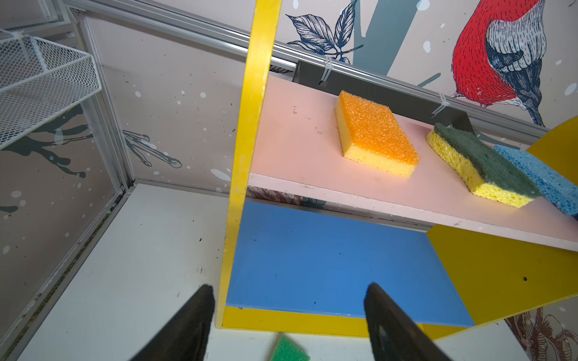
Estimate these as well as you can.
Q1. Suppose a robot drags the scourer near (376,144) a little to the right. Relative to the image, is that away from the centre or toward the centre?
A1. Away from the centre

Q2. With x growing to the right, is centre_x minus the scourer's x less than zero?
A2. Yes

